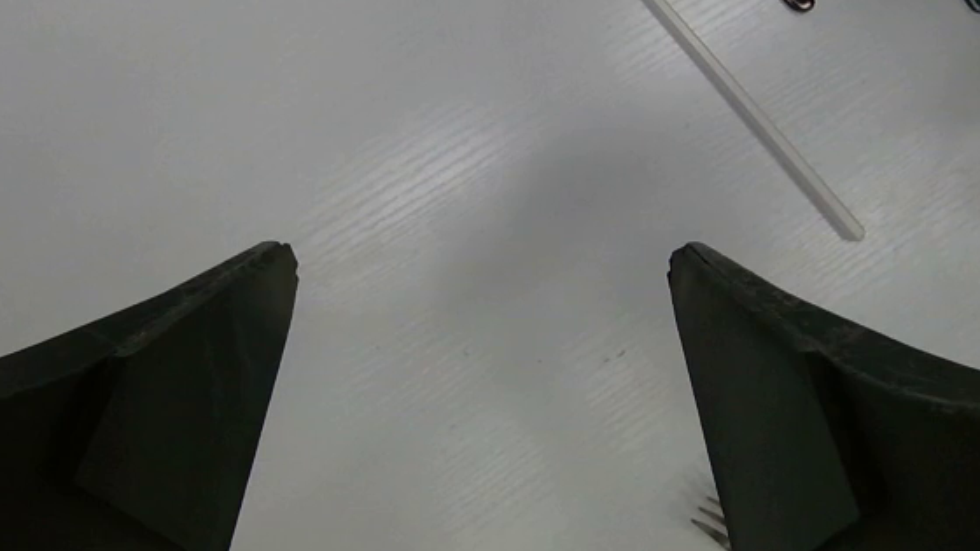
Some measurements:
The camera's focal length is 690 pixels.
Q1. How far am I from the pale white chopstick seen at (742, 104), measured at the fingertips? Tell me briefly.
A1. 184 mm.

